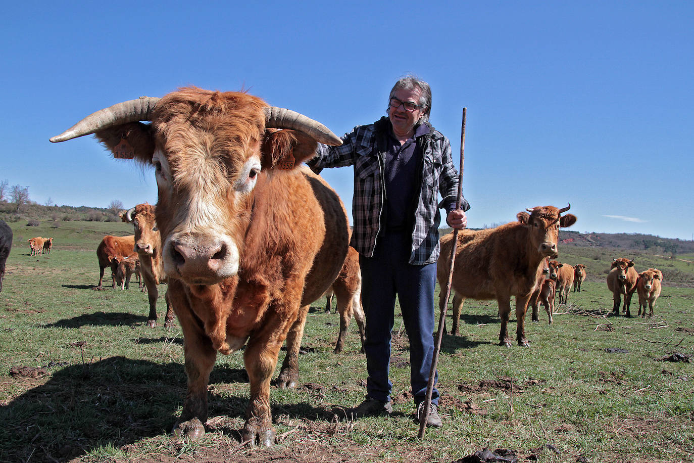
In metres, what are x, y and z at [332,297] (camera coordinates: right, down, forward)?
(-0.46, 2.05, 13.60)

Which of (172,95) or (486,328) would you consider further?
(486,328)

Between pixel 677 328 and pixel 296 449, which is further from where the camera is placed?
pixel 677 328

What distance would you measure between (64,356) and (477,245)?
8.65 m

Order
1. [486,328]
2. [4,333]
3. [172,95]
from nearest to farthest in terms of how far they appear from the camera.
1. [172,95]
2. [4,333]
3. [486,328]

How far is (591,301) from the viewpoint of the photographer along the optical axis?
20.9m

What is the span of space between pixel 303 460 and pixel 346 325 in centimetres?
423

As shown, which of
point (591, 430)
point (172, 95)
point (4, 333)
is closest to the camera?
point (172, 95)

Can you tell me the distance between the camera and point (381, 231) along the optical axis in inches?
155

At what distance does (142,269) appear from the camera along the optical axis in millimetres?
10125

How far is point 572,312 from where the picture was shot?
16125mm

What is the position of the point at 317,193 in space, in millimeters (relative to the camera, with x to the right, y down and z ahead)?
(-321, -415, 4754)

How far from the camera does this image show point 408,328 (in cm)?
398

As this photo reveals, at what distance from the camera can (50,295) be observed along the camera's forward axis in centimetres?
1339

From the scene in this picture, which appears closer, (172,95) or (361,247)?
(172,95)

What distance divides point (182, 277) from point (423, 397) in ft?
8.05

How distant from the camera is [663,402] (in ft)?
15.4

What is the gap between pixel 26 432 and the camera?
10.0ft

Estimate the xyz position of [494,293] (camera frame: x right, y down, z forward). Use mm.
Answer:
(3367, 1415, 10000)

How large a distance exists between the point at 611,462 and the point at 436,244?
207cm

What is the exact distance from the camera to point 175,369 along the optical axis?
5098 mm

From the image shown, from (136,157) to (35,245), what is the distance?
124 feet

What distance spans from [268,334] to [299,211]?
1.09 metres
